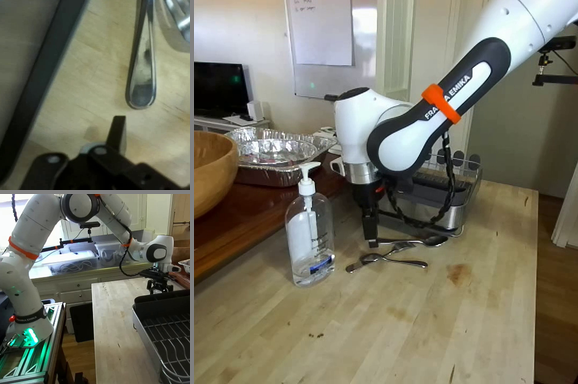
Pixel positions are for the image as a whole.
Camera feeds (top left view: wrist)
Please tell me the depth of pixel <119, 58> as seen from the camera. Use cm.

Roughly 20.2 cm from the viewpoint.

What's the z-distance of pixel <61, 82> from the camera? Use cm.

About 21.8 cm from the camera.

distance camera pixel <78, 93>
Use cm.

About 21.6 cm.

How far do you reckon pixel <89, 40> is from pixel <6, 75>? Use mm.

~84 mm

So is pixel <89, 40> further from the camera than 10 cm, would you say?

yes

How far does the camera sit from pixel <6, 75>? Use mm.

Roughly 138 mm from the viewpoint.

